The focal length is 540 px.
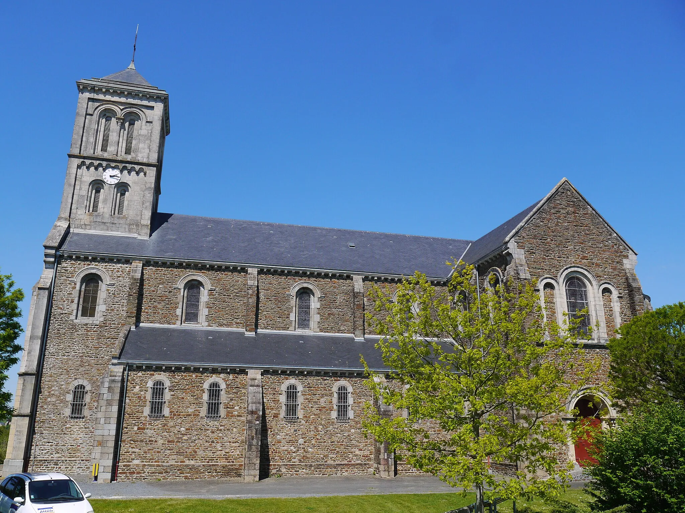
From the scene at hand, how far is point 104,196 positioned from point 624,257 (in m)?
25.5

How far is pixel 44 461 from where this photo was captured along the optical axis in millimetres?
21328

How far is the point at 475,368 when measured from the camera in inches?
512

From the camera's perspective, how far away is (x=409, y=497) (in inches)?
674

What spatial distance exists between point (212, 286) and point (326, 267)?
18.7 feet

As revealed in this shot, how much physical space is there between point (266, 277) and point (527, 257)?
12114 mm

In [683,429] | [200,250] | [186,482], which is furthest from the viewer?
[200,250]

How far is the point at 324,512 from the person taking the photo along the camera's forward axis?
15141 millimetres

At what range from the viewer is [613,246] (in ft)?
80.8

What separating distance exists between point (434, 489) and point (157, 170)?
70.3 feet

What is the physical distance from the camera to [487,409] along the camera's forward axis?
13.3m

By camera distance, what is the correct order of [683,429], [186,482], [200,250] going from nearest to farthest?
[683,429]
[186,482]
[200,250]

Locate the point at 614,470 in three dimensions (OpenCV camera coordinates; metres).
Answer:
(6.81, 5.36, 13.47)

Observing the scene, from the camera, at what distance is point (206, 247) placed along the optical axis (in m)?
26.9

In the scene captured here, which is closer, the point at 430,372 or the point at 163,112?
the point at 430,372

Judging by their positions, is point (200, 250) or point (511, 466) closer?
point (511, 466)

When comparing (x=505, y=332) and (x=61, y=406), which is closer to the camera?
(x=505, y=332)

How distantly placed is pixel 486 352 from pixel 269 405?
36.8ft

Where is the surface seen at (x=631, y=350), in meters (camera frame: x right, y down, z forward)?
(10.48, 3.40, 19.45)

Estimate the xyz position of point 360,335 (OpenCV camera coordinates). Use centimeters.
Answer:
(86, 380, 2592)

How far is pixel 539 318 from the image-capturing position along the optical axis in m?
14.0

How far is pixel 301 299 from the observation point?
26.5 m

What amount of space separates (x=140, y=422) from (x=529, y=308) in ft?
49.9
